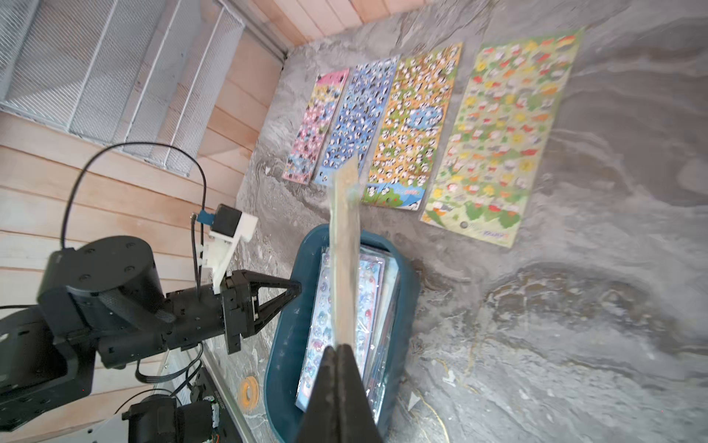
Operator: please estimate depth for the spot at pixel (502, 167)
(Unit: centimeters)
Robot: 26.6
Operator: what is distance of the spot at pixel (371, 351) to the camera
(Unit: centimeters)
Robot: 28.0
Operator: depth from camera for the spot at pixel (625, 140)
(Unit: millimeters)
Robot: 210
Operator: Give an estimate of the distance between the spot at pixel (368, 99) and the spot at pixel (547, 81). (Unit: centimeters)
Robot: 24.6
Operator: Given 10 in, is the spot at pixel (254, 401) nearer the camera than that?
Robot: nope
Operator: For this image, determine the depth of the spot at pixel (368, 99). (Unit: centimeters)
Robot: 42.6
